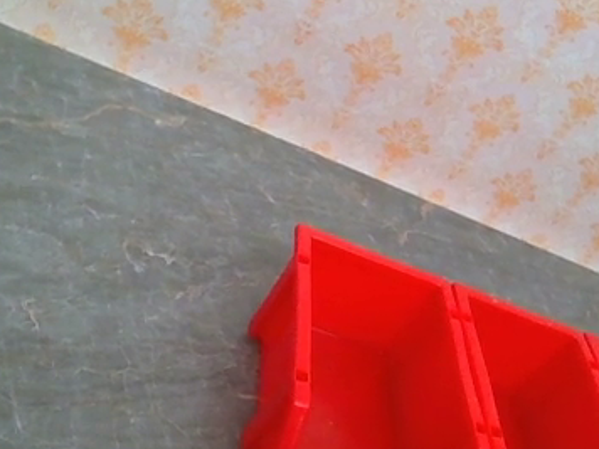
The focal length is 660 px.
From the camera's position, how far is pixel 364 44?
2.078 ft

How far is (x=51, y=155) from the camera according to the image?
489 mm

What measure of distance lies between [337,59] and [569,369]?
0.347 m

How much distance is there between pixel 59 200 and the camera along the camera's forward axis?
46.0cm

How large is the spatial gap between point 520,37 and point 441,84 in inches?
3.20

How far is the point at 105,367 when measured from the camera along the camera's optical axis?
377 millimetres

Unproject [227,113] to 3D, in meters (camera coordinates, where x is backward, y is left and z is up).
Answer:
(-0.654, 0.070, 0.107)

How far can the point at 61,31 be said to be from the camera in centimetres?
61.0

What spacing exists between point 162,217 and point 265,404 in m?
0.188

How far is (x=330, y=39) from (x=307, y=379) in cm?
38.6

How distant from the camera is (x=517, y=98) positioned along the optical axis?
0.670m

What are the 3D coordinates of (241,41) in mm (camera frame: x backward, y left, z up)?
(-628, 54, 168)

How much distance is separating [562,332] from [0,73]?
47.7 centimetres

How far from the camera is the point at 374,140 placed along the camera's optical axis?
69.4cm

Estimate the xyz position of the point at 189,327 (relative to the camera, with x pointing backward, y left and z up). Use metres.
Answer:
(-0.428, 0.072, -0.067)

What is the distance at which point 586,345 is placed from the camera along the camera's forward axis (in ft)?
1.578

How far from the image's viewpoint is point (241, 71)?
64.6 cm

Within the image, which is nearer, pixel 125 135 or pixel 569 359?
pixel 569 359

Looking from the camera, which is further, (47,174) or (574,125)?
(574,125)

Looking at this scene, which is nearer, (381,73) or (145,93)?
(145,93)

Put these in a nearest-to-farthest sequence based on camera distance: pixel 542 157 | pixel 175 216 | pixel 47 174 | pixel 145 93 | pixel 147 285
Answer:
pixel 147 285 → pixel 47 174 → pixel 175 216 → pixel 145 93 → pixel 542 157

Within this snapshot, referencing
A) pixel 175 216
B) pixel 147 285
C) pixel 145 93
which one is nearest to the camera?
pixel 147 285

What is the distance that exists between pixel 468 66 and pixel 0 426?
0.517 meters
